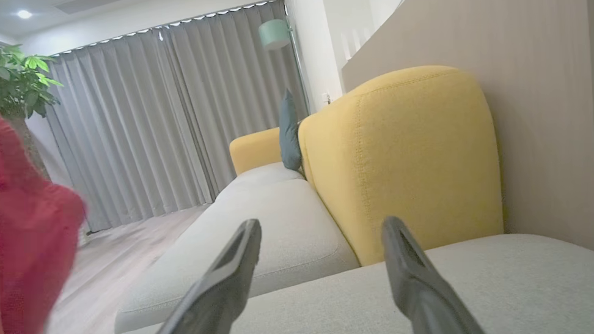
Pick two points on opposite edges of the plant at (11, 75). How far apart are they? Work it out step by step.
Actual span ≈ 63.7 cm
Edge pixels: (9, 46), (16, 117)
Apparent span = √((16 − 9)² + (117 − 46)²) = 71 px
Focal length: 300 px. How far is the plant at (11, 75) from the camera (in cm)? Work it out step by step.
Distance = focal length × actual span / apparent span = 300 × 63.7 / 71 = 269.2 cm
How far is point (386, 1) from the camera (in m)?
1.532
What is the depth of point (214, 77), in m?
3.524
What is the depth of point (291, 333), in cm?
35.6
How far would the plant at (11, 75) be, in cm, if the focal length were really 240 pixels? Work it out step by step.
Distance = focal length × actual span / apparent span = 240 × 63.7 / 71 = 215.3 cm
